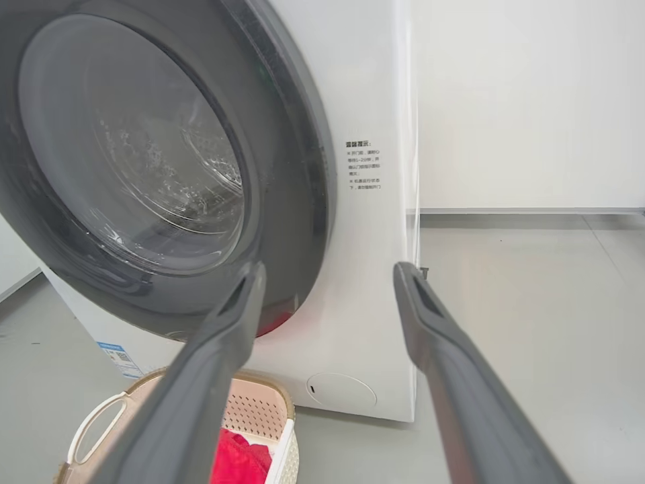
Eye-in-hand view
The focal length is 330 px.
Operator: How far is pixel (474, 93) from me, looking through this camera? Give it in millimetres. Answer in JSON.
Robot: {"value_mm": 743}
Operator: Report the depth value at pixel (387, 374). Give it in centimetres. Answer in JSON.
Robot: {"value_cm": 42.6}
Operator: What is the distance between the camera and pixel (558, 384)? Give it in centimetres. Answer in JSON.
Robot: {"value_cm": 52.2}
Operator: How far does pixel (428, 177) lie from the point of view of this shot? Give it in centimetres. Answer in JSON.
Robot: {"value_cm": 87.7}
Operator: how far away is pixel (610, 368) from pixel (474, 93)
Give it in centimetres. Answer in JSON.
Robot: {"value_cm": 59.4}
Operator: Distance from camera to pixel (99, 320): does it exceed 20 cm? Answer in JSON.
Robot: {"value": true}
